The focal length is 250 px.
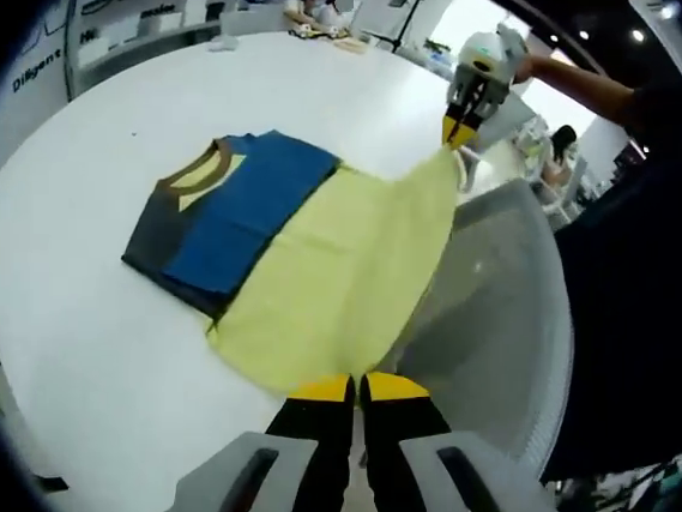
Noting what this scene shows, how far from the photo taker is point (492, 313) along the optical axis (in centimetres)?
25.1

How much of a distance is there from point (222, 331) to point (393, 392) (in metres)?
0.20

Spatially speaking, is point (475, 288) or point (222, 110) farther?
point (222, 110)

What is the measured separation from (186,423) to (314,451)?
20.9 centimetres

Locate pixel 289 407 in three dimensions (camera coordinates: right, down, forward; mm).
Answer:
(-19, 53, 77)

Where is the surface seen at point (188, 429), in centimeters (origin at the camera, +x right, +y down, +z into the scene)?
(-14.7, 16.1, 16.5)

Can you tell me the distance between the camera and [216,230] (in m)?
0.28

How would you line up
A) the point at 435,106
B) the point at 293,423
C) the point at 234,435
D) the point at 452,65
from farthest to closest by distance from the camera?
the point at 452,65 > the point at 435,106 > the point at 234,435 > the point at 293,423

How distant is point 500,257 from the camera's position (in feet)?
0.99

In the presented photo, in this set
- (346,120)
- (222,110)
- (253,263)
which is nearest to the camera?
(253,263)

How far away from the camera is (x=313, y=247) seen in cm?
31.8

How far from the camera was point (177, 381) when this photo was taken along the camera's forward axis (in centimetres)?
18.7

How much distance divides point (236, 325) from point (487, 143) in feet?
3.68

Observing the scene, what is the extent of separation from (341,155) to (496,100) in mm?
287

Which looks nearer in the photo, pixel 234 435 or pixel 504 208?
pixel 234 435

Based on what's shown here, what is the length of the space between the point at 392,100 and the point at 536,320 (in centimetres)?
79.1

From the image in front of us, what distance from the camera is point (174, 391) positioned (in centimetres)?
18.1

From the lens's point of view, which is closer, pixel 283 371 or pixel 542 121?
pixel 283 371

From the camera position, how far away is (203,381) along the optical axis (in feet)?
0.65

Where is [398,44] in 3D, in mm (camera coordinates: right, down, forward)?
(447, -1814, 1586)

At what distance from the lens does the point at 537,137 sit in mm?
3065

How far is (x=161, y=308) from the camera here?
21.8 cm

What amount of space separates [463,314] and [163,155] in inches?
20.11
